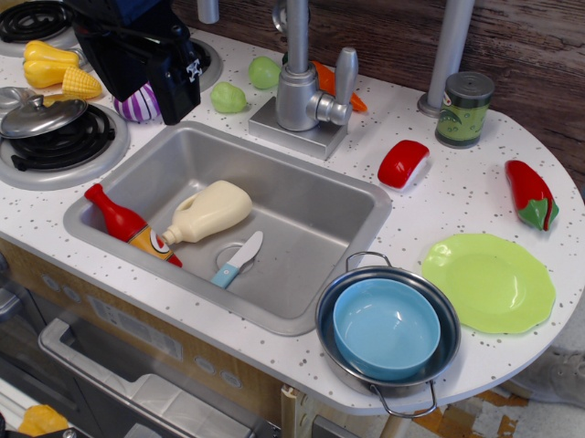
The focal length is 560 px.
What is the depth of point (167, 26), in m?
0.31
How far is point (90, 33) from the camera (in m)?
0.34
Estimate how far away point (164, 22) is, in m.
0.31
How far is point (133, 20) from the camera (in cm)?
31.2
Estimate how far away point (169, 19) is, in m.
0.31
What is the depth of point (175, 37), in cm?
29.7
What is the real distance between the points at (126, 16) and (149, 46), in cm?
2.4
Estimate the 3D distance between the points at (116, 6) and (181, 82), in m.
0.05
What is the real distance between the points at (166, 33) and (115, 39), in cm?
5.4
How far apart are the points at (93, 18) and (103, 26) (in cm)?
1.3
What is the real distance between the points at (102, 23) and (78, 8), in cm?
3.1
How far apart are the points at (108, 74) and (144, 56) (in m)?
0.05
